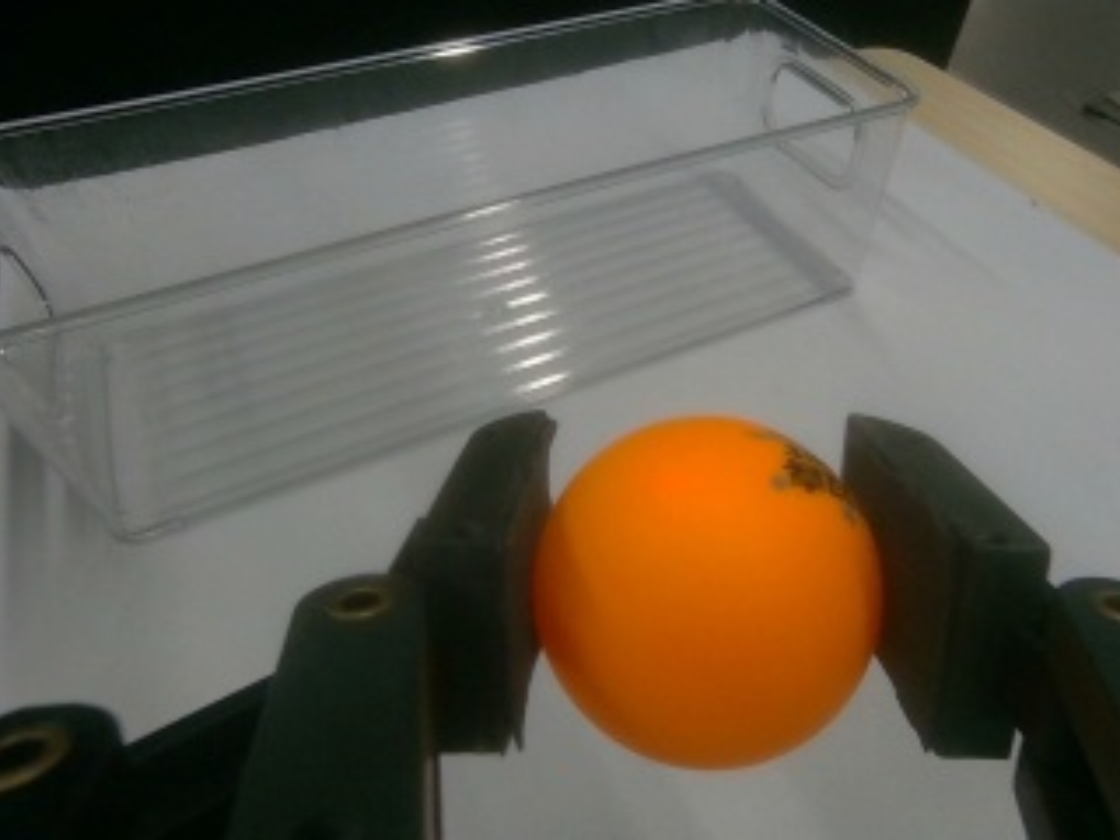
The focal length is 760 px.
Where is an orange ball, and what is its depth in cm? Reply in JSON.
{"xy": [705, 565], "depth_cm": 6.4}
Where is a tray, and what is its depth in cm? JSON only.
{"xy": [274, 271], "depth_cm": 16.7}
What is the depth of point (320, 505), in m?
0.21
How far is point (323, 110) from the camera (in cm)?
24.1
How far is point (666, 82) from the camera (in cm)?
29.2
